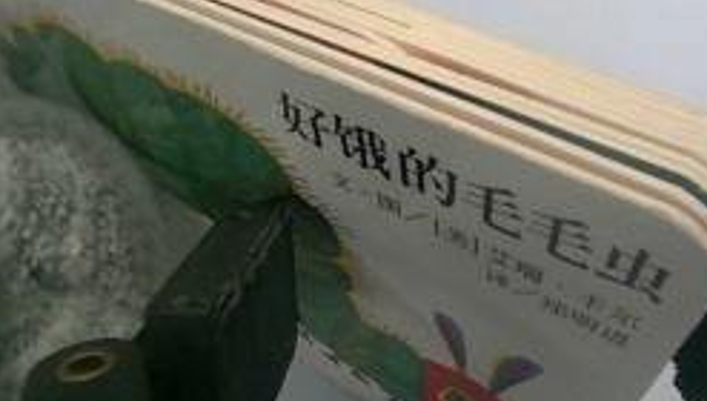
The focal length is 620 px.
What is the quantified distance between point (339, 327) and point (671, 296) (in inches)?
3.19

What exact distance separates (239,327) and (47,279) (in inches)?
1.69

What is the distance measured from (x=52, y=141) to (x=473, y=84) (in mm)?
78

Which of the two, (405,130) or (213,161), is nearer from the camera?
(405,130)

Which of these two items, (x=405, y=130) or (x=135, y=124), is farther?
(x=135, y=124)

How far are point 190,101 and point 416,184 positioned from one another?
0.117 feet

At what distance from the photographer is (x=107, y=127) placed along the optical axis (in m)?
0.12

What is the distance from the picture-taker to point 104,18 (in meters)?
0.08

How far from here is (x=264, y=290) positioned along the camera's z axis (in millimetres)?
80

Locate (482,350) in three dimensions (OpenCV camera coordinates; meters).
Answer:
(0.019, 0.022, 0.090)

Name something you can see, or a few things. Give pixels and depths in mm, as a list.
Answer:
- book (456, 190): 65 mm

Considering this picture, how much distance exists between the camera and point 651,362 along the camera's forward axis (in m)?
0.07

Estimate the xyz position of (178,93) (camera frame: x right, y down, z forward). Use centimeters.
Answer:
(-2.3, -1.4, 8.6)

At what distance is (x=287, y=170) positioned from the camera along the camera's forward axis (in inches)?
3.32

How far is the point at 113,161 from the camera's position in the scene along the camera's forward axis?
0.372 feet

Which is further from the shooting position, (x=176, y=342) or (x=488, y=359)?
(x=488, y=359)

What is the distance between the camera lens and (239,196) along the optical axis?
0.10m

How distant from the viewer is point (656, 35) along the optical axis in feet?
0.82
